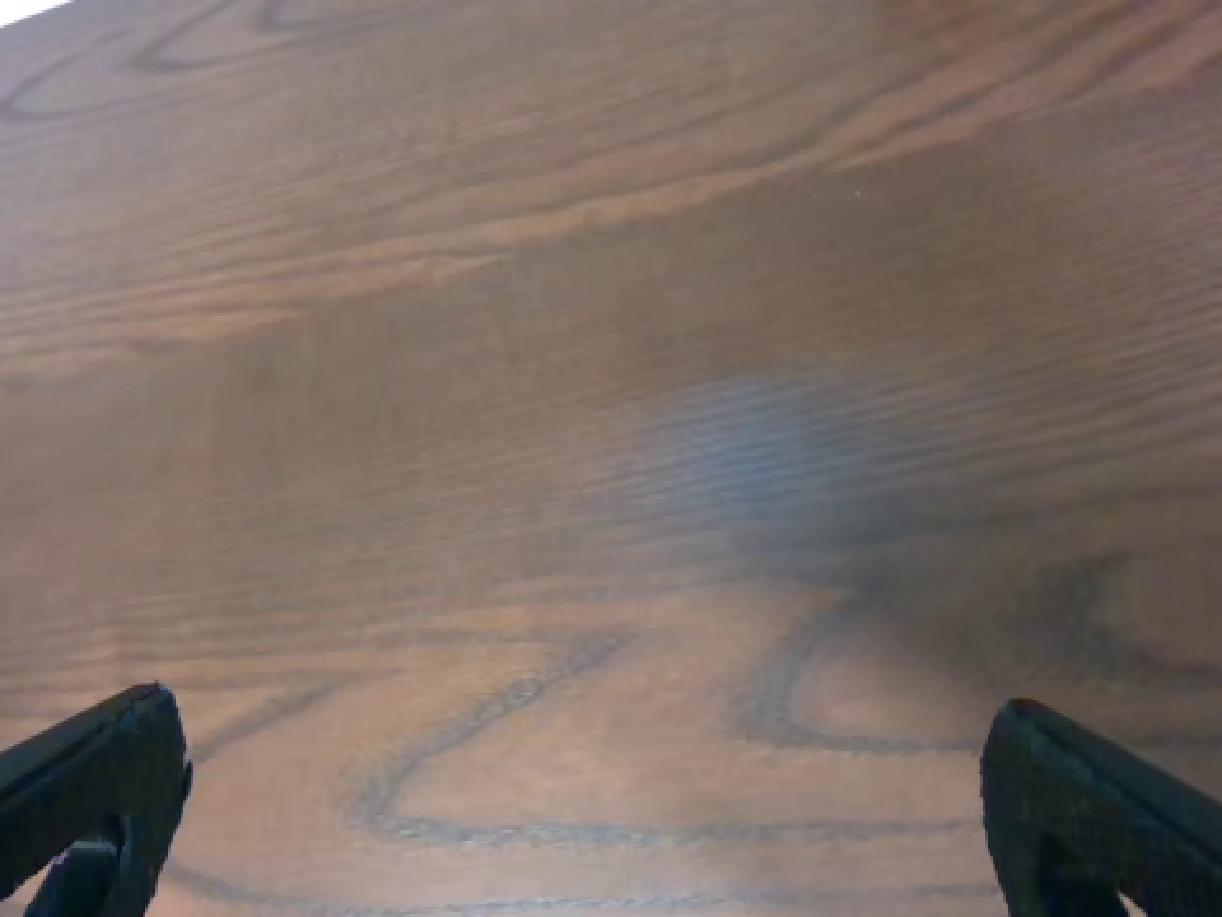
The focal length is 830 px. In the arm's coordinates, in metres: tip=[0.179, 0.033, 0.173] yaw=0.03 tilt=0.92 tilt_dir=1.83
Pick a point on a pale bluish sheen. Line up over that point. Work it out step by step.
Pale bluish sheen: pixel (749, 459)
Going straight down, the gripper lands at: (750, 826)
Error right in the picture ~ 0.010 m
Error up in the picture ~ 0.124 m
Picture right, in the arm's axes = (cos(yaw), sin(yaw)) = (cos(0.03), sin(0.03)) = (1.000, 0.030)
Picture up, in the arm's axes = (-sin(yaw), cos(yaw)) = (-0.030, 1.000)
Move = error right * picture right + error up * picture up = 0.010 * (1.000, 0.030) + 0.124 * (-0.030, 1.000) = (0.006, 0.124) m
New position = tip + move = (0.179, 0.033) + (0.006, 0.124) = (0.185, 0.157) m
Length of the move = sqrt(0.006**2 + 0.124**2) = 0.124 m
Lined up before moving (within 0.02 m)? 0.124 >= 0.02, so no
